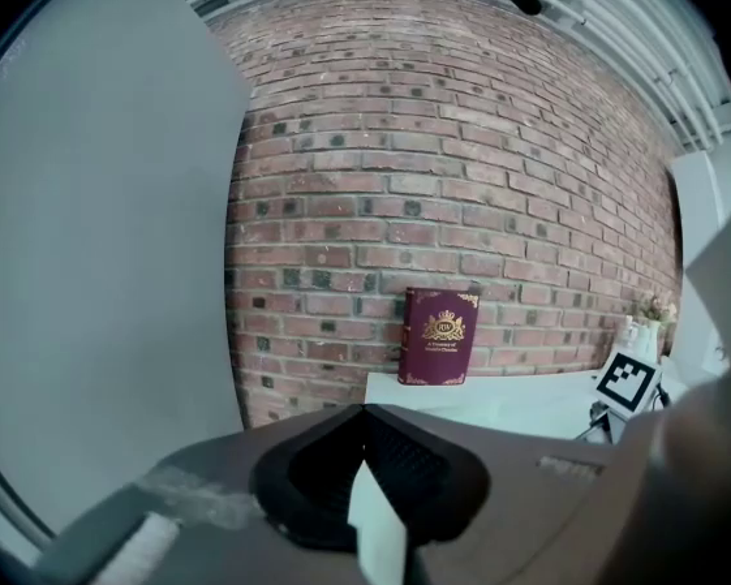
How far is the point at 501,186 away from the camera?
1.344 feet

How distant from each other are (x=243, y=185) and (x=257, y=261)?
0.702 ft

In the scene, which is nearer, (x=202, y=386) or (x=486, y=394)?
(x=202, y=386)

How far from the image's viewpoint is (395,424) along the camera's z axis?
0.077 m

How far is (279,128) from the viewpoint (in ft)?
1.363

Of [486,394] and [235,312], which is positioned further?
[235,312]

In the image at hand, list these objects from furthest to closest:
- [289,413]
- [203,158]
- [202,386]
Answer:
[289,413], [202,386], [203,158]

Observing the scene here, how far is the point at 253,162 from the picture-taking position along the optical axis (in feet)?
1.403

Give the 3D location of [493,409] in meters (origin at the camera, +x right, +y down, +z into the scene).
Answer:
(0.260, 0.232, 0.320)

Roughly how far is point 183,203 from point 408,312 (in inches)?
18.81

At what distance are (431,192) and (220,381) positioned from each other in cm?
66.2

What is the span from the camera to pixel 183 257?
268 mm

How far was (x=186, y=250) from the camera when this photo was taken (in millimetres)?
275

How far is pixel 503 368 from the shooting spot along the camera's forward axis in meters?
0.454

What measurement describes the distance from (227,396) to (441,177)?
29.20 inches

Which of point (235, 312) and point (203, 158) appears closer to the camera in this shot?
point (203, 158)

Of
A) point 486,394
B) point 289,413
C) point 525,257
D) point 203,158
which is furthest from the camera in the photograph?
point 289,413

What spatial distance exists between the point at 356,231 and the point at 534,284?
1.572ft

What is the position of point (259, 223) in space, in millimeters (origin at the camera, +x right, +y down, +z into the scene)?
(-263, -177, 443)

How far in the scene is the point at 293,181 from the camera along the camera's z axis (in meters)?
0.430

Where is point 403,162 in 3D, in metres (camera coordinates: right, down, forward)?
(0.091, -0.307, 0.416)

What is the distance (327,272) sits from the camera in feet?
1.472

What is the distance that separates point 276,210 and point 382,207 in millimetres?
255
